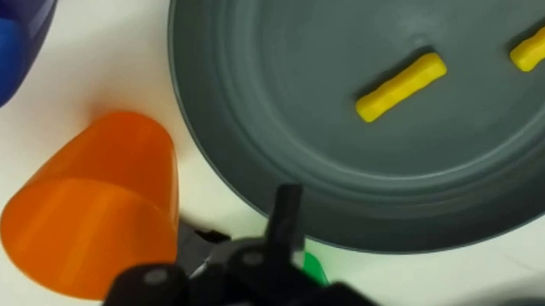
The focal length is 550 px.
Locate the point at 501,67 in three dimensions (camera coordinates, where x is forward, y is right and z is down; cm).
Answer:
(29.8, 12.9, -4.8)

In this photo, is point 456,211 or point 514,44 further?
point 456,211

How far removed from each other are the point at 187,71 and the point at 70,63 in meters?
0.07

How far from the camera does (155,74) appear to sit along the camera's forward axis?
313 millimetres

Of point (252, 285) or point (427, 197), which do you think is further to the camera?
point (427, 197)

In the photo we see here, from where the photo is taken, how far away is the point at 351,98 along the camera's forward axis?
1.025ft

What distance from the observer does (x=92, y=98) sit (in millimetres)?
323

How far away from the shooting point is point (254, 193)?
0.32 m

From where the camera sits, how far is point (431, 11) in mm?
284

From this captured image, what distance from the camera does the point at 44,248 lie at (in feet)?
0.93

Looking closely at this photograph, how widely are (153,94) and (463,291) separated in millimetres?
263

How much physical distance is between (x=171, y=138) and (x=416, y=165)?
0.15m

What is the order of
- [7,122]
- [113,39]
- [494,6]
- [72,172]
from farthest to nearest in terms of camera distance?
[7,122] → [113,39] → [494,6] → [72,172]

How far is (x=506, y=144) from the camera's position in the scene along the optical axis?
32.3 centimetres

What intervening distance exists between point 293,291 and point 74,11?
0.24 metres

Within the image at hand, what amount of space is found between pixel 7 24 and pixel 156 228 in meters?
0.13

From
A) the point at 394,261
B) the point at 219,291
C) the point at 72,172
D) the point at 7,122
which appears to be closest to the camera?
the point at 219,291

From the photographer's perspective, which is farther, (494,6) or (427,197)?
(427,197)

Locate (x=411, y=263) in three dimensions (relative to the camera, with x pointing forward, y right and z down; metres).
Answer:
(0.388, 0.099, 0.079)

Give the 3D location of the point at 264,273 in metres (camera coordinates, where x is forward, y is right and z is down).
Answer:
(0.113, -0.001, 0.024)

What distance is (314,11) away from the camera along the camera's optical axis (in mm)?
287

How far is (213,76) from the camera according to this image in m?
0.29

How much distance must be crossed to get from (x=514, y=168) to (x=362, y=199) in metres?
0.10
